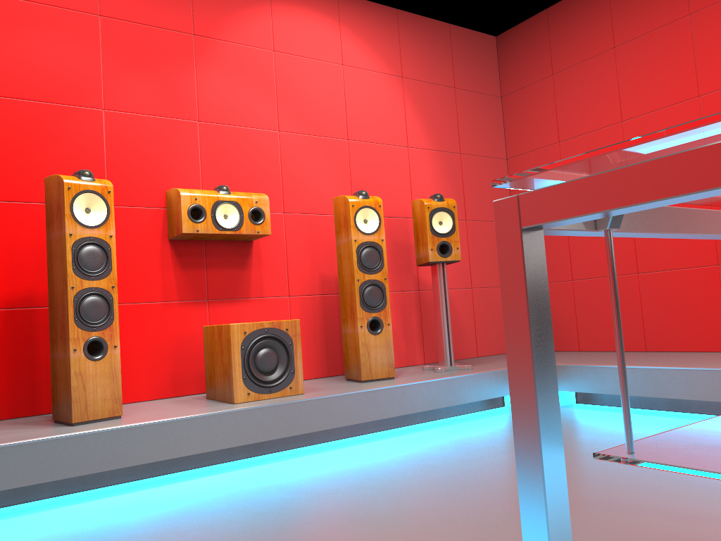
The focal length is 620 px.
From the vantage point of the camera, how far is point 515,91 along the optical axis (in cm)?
483

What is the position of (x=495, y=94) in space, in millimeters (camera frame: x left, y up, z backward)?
(-1059, 1386, -4906)

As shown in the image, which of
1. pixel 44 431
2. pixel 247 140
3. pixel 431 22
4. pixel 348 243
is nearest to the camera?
pixel 44 431

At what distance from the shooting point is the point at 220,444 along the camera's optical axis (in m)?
2.56

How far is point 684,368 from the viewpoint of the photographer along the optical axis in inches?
117

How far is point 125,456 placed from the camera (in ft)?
7.70

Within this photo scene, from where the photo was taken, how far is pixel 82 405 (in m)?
2.49

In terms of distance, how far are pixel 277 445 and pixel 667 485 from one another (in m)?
1.66

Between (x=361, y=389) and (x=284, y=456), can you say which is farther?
(x=361, y=389)

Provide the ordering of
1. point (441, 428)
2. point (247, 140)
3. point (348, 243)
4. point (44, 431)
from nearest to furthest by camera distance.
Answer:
point (44, 431) < point (441, 428) < point (348, 243) < point (247, 140)

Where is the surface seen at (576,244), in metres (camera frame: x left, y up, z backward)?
(-1.52, 0.18, -4.39)

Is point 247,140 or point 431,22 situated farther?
point 431,22

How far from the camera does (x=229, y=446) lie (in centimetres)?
258

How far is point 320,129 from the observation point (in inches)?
155

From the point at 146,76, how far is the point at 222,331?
4.88ft

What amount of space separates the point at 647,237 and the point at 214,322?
10.0ft

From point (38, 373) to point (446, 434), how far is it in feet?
6.40

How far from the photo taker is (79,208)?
258 centimetres

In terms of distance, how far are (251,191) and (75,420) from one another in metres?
1.64

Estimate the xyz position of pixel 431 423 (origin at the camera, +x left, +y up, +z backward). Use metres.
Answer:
(-0.38, -0.83, -3.37)

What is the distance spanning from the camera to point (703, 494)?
6.09 ft

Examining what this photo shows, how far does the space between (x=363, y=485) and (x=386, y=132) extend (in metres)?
2.65

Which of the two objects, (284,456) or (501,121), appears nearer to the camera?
(284,456)
